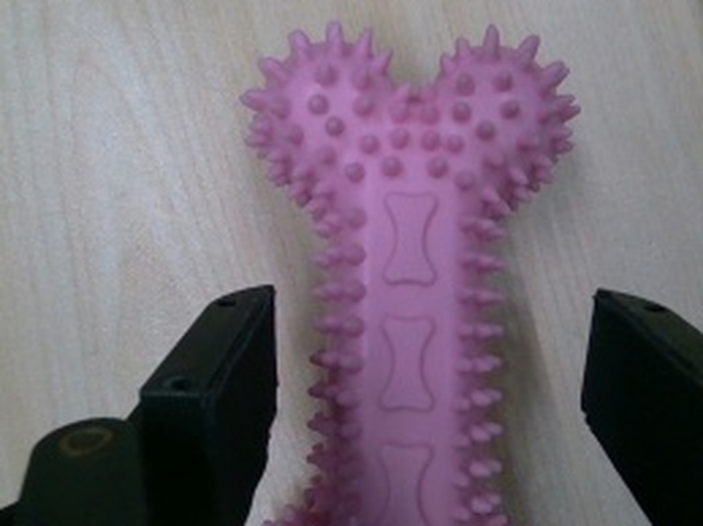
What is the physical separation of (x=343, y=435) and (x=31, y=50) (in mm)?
110

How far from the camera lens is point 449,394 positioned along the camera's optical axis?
0.097m

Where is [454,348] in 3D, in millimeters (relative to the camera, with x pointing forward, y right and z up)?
(98, 17, -14)

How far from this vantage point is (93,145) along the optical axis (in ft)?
0.435

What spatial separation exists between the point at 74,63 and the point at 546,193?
10.8 cm

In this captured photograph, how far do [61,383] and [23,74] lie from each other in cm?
6.9

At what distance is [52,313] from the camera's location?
0.426ft

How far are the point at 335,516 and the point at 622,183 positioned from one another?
9.0cm

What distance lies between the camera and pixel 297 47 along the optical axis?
107 millimetres

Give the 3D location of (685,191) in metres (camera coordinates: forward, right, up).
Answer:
(0.125, 0.072, 0.015)

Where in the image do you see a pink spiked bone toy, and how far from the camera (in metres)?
(411, 353), 0.098 metres

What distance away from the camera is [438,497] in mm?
95

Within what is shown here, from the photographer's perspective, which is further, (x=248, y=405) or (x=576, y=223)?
(x=576, y=223)

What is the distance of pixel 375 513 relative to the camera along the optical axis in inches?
3.76

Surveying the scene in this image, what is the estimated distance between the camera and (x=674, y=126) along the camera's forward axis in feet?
0.413

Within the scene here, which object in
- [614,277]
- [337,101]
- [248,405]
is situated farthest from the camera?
[614,277]

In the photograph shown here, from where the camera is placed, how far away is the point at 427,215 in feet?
0.330

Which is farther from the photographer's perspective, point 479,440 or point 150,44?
point 150,44
